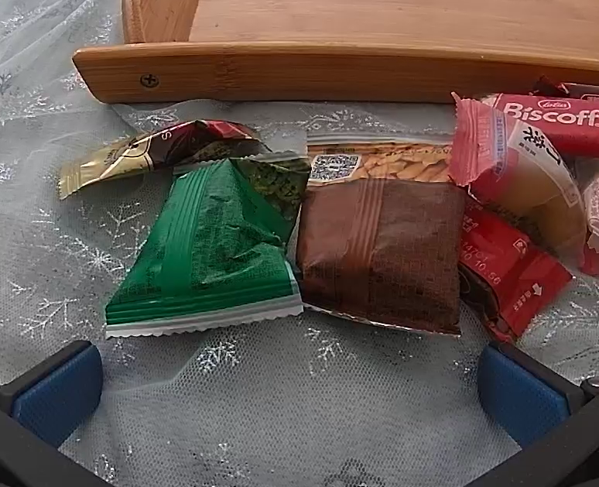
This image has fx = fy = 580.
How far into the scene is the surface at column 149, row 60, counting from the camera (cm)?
~21.9 centimetres
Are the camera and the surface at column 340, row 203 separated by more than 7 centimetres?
yes
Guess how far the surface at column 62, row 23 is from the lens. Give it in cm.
~28.2 centimetres
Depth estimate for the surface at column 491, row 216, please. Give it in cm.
~17.1 centimetres
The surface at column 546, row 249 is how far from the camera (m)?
~0.174 metres
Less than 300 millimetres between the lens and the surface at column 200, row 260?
yes
